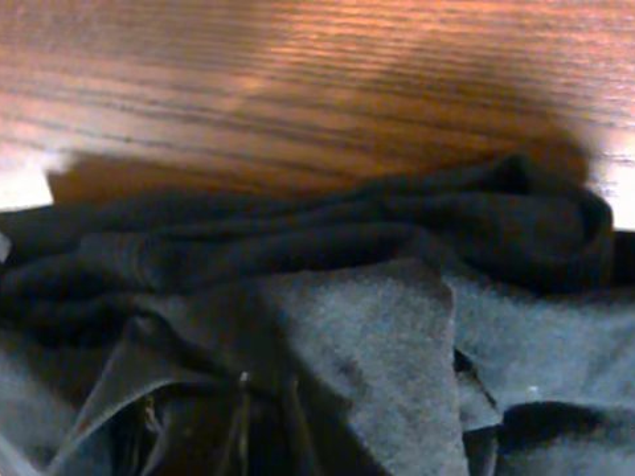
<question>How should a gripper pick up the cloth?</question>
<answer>Pinch a raised fold and lift gently.</answer>
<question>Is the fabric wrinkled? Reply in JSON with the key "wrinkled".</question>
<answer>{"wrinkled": true}</answer>
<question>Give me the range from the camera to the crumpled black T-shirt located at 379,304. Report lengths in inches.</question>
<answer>Around 3.7 inches.</answer>
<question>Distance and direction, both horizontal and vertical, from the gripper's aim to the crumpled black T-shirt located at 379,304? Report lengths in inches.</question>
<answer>Right: 1.0 inches, up: 0.8 inches.</answer>
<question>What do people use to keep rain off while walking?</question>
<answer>An umbrella</answer>
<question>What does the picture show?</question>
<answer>A blurry close-up of crumpled dark fabric lying on a brown, wood-grained surface.</answer>
